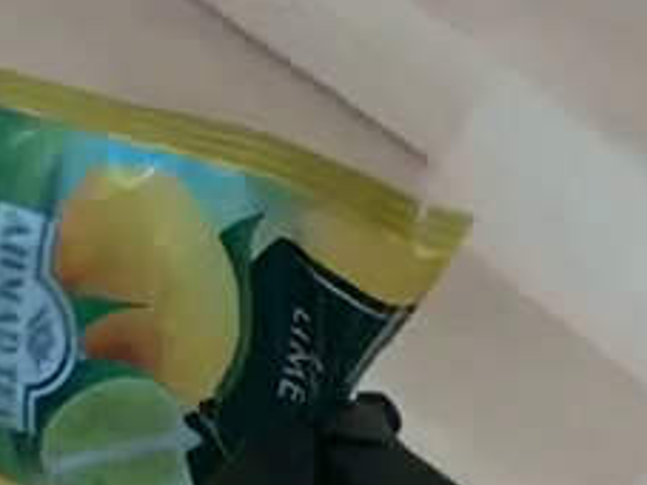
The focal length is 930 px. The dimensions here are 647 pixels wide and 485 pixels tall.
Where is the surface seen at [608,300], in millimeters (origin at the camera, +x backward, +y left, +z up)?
(-255, -75, -16)

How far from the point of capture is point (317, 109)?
25.3 cm

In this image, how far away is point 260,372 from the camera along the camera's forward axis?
10.8cm

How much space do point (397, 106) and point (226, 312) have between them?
0.153 m

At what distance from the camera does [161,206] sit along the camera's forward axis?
0.111m

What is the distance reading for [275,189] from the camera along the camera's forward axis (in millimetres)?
107

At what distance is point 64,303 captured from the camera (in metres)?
0.117

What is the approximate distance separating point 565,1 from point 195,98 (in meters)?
0.100

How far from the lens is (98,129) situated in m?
0.113

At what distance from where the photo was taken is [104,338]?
116 millimetres

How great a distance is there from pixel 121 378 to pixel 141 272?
14mm

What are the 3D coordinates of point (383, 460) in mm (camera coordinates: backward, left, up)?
(-89, -6, -21)

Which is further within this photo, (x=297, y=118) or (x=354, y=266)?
(x=297, y=118)

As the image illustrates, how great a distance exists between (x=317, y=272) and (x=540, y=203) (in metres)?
0.158

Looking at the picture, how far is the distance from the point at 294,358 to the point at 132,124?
0.035m

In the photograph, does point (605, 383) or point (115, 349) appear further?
point (605, 383)

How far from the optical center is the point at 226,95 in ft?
0.827

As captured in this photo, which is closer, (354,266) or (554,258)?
(354,266)

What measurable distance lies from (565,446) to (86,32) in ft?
0.563

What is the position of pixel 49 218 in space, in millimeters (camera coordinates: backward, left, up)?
(-116, 35, 3)

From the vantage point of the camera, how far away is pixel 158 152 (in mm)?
111
